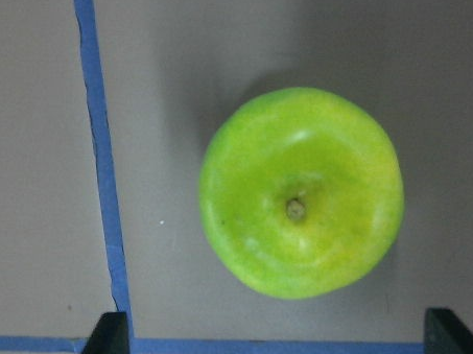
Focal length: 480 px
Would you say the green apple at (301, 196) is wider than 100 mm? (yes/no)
no
